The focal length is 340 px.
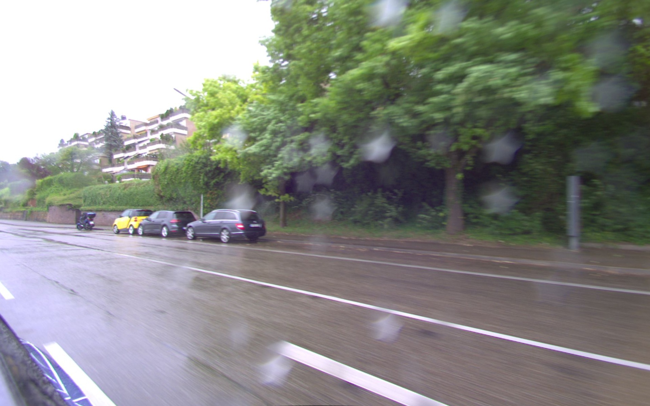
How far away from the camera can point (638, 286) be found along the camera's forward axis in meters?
10.9

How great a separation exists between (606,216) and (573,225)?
1.09 meters

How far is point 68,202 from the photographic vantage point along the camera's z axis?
36299mm

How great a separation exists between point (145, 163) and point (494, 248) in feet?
169

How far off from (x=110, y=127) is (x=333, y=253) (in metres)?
73.9

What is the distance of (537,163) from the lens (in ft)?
44.0

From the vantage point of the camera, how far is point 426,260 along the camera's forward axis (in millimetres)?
9420

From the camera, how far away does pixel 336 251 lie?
11639mm

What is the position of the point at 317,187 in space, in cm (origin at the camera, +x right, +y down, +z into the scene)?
(-22, -101, 2527)

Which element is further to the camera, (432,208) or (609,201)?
(432,208)

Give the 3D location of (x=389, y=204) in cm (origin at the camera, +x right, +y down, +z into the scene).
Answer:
(337, 11, 1643)

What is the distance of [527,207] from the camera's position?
13.3 meters

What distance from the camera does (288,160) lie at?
13.7m

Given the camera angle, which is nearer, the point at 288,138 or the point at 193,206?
the point at 288,138

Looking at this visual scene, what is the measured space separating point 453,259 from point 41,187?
57.1 m

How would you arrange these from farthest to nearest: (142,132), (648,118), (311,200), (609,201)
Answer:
(142,132) → (311,200) → (648,118) → (609,201)

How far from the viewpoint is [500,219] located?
44.0 ft

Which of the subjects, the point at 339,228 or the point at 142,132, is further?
the point at 142,132

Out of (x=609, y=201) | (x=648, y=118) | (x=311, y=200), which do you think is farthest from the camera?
(x=311, y=200)

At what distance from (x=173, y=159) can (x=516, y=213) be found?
2212cm

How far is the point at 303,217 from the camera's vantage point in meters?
23.0

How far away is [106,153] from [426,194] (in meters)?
73.7

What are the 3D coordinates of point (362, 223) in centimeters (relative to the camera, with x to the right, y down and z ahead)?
(237, 116, 1890)
